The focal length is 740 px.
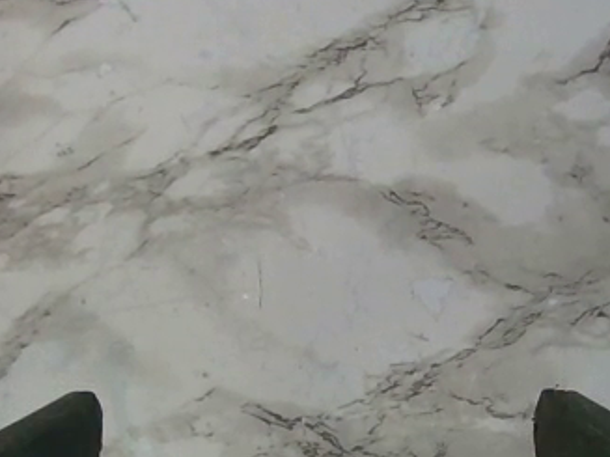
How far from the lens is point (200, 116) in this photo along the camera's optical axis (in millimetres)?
323

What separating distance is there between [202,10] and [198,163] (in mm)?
73

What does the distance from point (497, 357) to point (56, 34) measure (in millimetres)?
236

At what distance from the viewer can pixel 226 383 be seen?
0.283 meters

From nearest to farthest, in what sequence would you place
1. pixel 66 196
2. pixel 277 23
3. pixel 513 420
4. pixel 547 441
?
1. pixel 547 441
2. pixel 513 420
3. pixel 66 196
4. pixel 277 23

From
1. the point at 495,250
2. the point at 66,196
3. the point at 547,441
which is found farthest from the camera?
the point at 66,196

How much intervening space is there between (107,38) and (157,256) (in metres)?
0.105

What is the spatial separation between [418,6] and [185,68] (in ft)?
0.347

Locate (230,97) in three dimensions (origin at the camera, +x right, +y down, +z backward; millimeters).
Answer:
(-31, -55, -325)

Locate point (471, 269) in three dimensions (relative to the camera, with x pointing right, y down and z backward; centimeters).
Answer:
(6.7, 1.7, -29.2)

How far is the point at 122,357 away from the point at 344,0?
0.182m

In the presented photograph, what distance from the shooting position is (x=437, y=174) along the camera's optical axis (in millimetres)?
307

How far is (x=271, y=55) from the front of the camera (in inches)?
13.03

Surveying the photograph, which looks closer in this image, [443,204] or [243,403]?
[243,403]

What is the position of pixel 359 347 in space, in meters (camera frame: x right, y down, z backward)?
(0.021, 0.047, -0.284)

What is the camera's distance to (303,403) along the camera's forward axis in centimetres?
27.9

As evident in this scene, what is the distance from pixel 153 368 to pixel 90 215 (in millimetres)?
71

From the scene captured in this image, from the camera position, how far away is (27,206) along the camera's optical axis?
0.315m

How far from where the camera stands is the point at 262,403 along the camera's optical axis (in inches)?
11.01

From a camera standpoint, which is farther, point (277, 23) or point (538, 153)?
point (277, 23)

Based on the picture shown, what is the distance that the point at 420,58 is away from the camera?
325 mm

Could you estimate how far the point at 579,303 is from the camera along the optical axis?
284 millimetres
